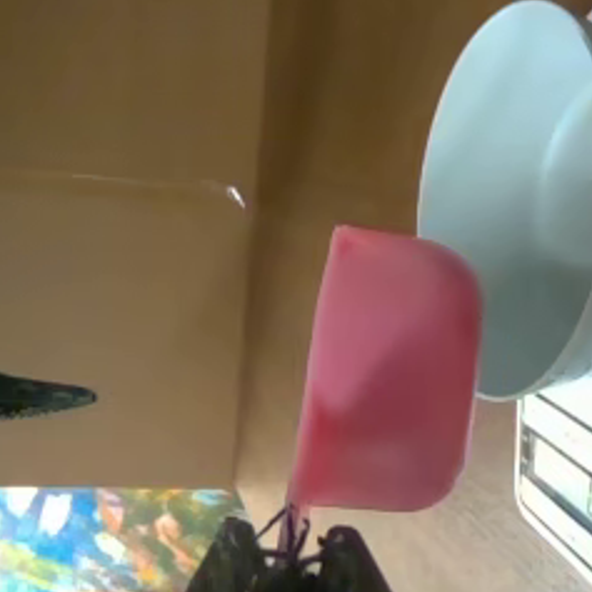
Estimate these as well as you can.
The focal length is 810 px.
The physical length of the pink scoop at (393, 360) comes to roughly 1.4 inches.
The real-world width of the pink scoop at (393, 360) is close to 0.9 inches.
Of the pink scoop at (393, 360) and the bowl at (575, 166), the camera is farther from the bowl.
